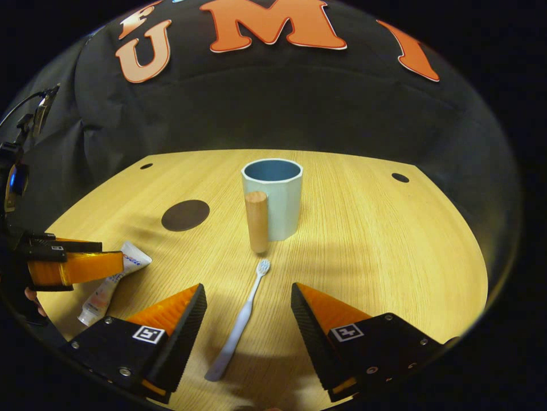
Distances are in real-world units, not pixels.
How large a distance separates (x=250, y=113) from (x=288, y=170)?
0.355 meters

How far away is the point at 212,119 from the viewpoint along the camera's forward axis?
1.673ft

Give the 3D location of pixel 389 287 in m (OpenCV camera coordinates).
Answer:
(0.162, 0.120, 0.184)

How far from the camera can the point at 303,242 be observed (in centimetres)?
26.0

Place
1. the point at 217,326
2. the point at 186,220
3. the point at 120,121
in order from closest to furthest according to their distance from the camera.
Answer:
1. the point at 217,326
2. the point at 186,220
3. the point at 120,121

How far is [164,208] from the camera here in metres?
0.329

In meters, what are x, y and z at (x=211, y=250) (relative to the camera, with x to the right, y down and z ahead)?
(-0.087, 0.073, 0.243)

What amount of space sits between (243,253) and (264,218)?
3.08 inches

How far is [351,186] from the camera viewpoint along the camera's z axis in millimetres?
383

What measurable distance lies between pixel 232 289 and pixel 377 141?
58.0 cm

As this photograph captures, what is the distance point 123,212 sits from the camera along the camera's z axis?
32.0cm

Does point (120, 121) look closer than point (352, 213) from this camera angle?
No

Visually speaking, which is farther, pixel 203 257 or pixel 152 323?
pixel 203 257

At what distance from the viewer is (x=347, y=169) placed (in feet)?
1.486

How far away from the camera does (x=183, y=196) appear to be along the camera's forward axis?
36.1 cm

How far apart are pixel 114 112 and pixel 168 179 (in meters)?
0.415

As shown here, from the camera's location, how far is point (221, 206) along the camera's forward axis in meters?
0.327
